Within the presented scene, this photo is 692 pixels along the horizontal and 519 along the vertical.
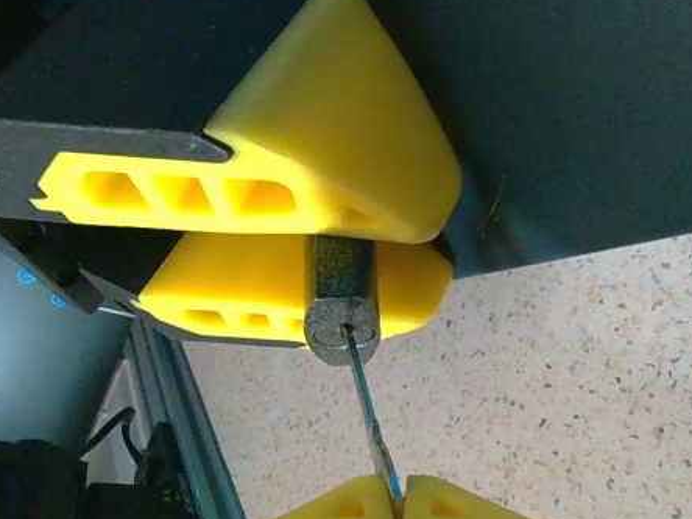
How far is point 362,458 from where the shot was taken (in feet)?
1.032

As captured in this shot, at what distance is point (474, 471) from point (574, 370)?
0.063 m

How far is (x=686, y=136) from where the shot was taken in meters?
0.066

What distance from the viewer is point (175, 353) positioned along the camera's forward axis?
621 mm

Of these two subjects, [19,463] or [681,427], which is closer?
[681,427]

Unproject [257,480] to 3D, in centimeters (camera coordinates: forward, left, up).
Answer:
(39.8, 5.7, -14.5)

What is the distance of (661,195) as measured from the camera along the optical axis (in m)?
0.073

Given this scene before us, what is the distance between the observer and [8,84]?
8.6cm

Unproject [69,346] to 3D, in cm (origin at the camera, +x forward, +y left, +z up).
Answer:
(74.0, 32.5, -10.4)

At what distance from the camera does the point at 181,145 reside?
0.083 m

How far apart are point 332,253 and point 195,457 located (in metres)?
0.438

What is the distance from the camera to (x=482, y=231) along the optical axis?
11.0cm

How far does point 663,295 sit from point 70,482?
0.401m

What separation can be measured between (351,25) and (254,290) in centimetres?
5.7

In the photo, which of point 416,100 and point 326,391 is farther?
point 326,391

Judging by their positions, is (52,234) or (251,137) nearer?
(251,137)

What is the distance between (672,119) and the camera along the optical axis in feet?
0.218

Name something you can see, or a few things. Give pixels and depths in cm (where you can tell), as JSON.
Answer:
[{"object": "dark round stub", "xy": [340, 307], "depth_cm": 9.8}, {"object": "key", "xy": [371, 421]}]
